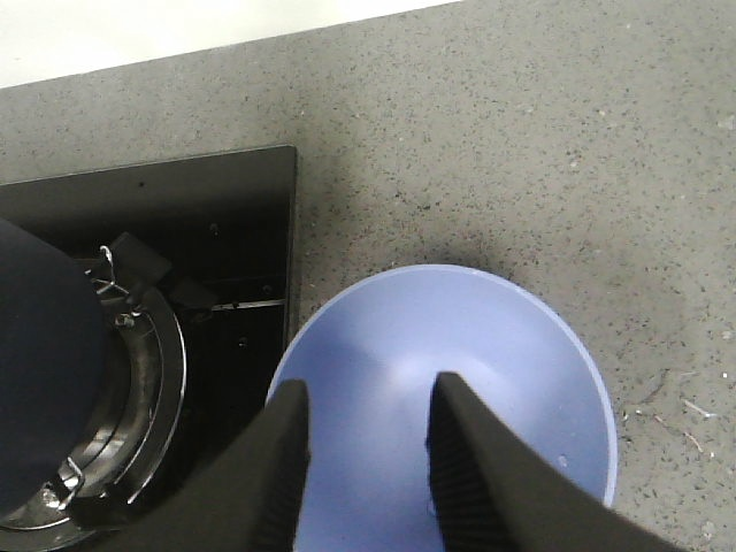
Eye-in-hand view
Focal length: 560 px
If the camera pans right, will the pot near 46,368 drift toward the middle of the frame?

no

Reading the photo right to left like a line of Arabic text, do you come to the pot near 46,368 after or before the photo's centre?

after

